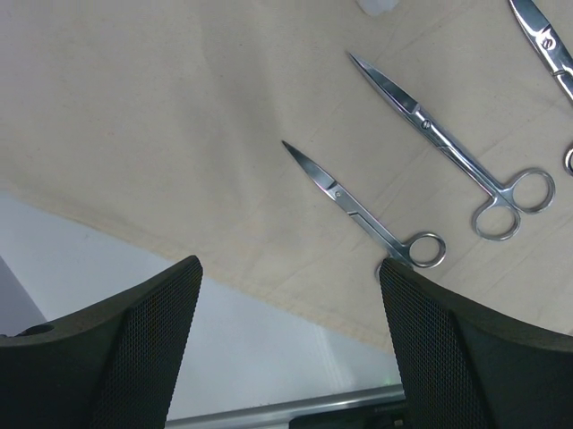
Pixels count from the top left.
How far is the spot at [99, 200] located from the spot at [424, 249]?
[1] 0.037m [2] 0.067m [3] 0.221m [4] 0.122m
3
Depth of the spot at [99, 200] from the viewer?
[1] 0.229m [2] 0.392m
1
Going by depth from the camera, is the spot at [299, 416] the nearer one relative to the spot at [465, 150]?
[1] Yes [2] No
2
